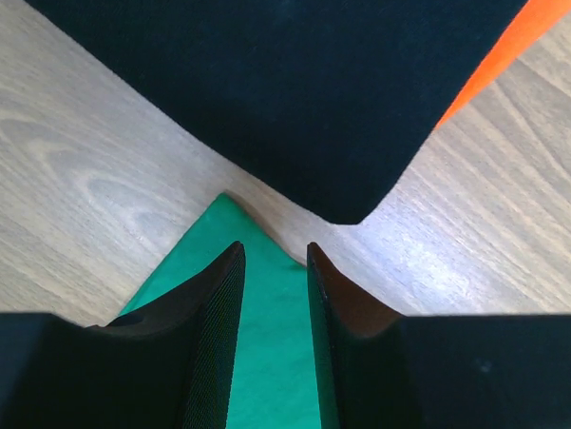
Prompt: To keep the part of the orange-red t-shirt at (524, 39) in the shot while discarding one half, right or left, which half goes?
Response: Left.

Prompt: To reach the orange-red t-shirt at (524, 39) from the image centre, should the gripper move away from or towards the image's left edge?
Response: Away from.

